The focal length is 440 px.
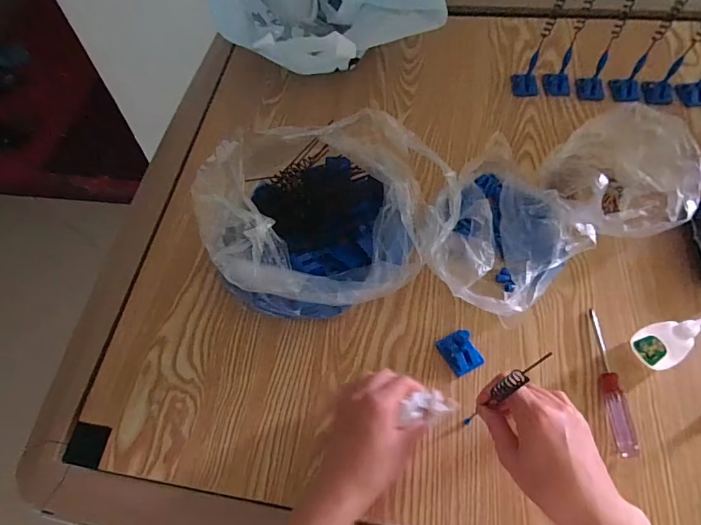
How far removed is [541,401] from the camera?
345mm

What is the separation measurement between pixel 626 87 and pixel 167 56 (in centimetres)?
126.5

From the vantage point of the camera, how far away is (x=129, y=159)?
161.7 centimetres

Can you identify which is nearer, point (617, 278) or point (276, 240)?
point (276, 240)

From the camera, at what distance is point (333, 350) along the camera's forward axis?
492 millimetres

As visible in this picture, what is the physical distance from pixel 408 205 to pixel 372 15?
0.421 metres

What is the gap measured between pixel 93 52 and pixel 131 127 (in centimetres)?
23.1

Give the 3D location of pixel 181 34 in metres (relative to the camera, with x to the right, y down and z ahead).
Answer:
(-0.530, -0.707, 1.377)

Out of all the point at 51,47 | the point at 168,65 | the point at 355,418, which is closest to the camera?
the point at 355,418

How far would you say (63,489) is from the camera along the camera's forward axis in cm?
42.0

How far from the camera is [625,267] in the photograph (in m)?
0.543

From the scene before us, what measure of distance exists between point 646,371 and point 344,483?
0.341 m

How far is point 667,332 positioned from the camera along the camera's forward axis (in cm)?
44.3

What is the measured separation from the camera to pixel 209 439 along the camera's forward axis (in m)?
0.443

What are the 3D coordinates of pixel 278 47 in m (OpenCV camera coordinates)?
(-0.106, -0.308, 0.645)

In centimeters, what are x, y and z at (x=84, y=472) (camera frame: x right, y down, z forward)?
(-27.1, 21.4, 42.0)

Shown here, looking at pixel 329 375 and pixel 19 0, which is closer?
pixel 329 375

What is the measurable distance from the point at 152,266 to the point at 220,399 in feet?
0.674

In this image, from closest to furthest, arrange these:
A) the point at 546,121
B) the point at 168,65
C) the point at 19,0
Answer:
1. the point at 546,121
2. the point at 19,0
3. the point at 168,65

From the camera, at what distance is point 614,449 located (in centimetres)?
43.3

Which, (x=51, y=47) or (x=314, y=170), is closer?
(x=314, y=170)

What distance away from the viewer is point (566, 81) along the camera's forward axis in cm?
70.2

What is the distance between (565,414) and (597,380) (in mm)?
155
